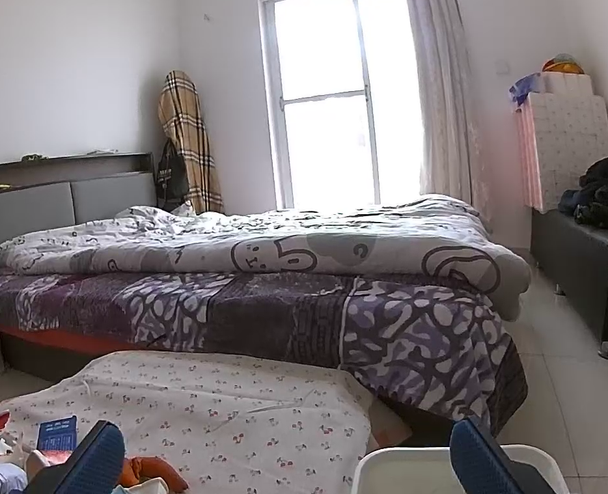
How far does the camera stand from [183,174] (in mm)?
2735

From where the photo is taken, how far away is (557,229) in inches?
62.98

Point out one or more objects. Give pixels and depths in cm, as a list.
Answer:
- bed (257,286): 80.3 cm

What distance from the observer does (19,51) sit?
174.4 cm

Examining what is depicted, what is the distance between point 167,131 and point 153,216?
84.2 centimetres

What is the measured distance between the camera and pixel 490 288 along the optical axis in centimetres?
68.6

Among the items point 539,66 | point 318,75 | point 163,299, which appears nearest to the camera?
point 163,299

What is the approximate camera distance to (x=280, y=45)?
9.373ft

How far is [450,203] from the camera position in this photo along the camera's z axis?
5.575 ft

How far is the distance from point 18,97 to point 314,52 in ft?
6.703

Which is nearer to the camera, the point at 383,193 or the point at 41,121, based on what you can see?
the point at 41,121

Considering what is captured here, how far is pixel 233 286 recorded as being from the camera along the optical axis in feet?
2.674

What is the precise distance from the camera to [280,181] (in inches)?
118.14

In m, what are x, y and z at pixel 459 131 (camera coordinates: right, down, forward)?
(0.984, -0.760, 2.360)

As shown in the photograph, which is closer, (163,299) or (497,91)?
(163,299)

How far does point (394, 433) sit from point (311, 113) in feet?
8.540

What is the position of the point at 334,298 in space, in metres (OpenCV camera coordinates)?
(0.054, 0.089, 0.696)

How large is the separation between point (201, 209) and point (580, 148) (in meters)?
2.519
